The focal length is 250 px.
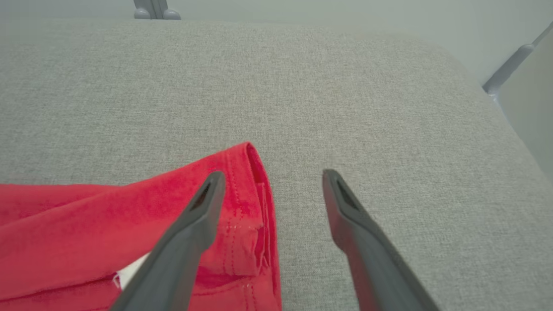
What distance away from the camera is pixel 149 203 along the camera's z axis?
147mm

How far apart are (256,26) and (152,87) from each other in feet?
0.557

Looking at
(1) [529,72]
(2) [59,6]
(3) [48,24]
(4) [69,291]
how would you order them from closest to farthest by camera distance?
(4) [69,291] → (3) [48,24] → (2) [59,6] → (1) [529,72]

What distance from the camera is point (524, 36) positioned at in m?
0.630

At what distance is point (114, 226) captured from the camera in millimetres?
139

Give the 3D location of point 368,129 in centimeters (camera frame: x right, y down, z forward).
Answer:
(8.3, -2.4, 22.8)

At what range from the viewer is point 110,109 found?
0.667 feet

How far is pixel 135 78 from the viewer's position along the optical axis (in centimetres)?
22.8

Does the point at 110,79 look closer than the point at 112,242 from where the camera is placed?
No

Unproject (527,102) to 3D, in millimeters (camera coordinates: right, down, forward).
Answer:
(696, -147, 684)

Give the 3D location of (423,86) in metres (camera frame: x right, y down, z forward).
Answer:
(0.165, -0.077, 0.282)

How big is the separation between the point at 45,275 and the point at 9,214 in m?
0.050

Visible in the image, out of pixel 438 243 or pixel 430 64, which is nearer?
pixel 438 243

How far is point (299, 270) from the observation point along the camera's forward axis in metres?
0.156

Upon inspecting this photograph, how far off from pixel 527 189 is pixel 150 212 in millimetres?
317

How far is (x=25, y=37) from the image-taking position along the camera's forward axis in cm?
25.6

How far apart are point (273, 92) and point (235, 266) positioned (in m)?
0.165

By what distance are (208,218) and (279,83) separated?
0.631 feet

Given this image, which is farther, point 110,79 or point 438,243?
point 110,79

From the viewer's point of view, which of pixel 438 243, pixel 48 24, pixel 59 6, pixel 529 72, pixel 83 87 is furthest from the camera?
pixel 529 72

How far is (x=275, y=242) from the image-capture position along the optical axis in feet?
0.509

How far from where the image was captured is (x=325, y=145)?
0.690 ft

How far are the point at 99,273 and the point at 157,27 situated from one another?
0.941 ft
